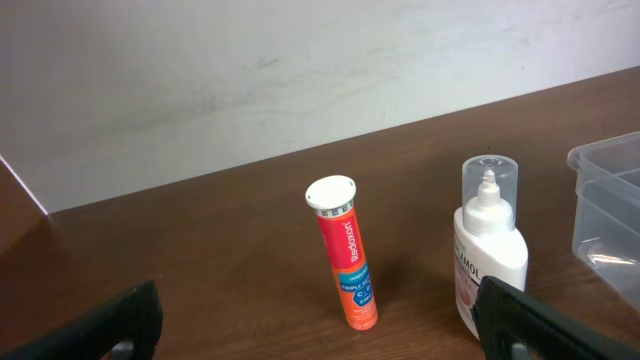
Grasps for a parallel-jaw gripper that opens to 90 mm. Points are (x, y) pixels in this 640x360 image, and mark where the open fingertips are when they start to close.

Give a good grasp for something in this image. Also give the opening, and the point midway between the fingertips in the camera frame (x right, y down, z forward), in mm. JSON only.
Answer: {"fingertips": [[291, 249], [383, 199]], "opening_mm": 77, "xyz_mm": [13, 30, 229]}

